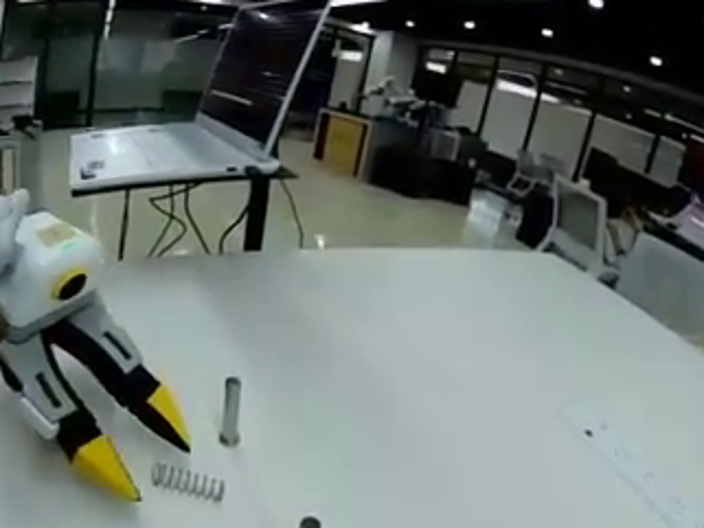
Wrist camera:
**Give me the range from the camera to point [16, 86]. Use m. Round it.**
4.62

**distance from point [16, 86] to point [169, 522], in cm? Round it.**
661

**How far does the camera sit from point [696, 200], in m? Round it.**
2.66

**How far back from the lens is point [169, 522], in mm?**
246

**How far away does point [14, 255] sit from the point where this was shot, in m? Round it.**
0.21

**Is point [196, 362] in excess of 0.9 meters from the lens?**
no

